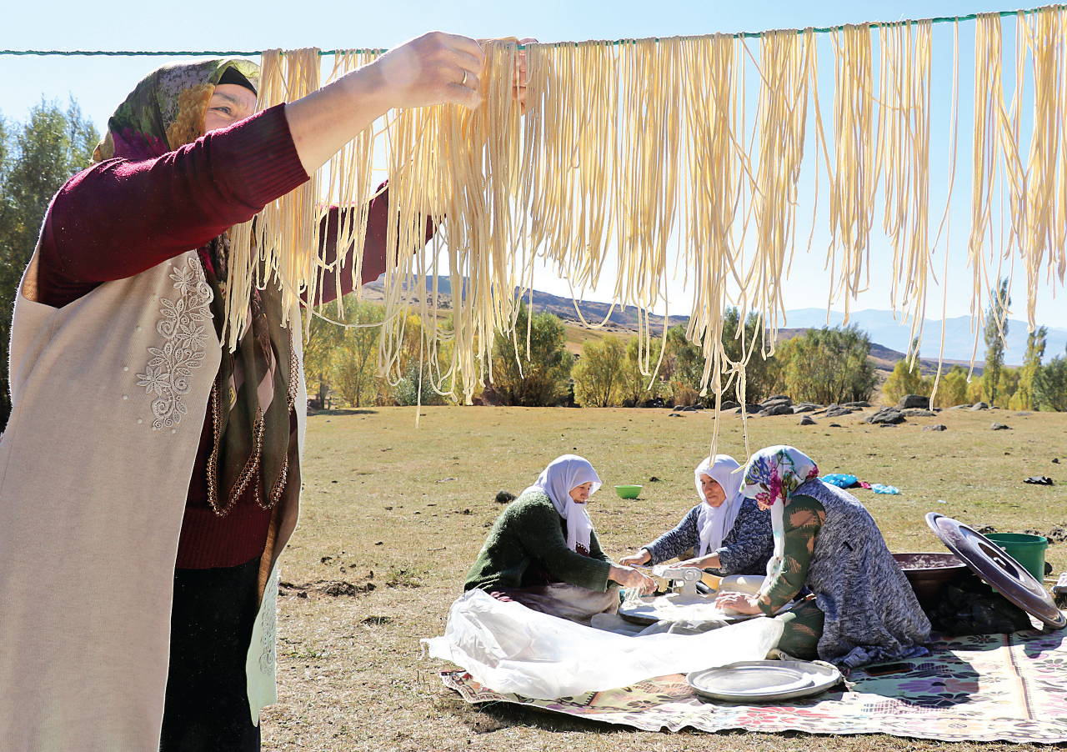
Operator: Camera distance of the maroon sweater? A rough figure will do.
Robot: Approximately 1.8 m
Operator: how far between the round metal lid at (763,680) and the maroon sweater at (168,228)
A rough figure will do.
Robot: Approximately 2.6 m
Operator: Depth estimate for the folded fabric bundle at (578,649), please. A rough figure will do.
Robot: Approximately 3.7 m
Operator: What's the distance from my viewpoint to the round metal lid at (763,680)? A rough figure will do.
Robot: Approximately 3.6 m
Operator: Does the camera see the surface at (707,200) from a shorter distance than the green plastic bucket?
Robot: Yes
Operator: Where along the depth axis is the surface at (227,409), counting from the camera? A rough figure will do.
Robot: Approximately 2.1 m
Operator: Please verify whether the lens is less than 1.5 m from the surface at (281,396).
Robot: No
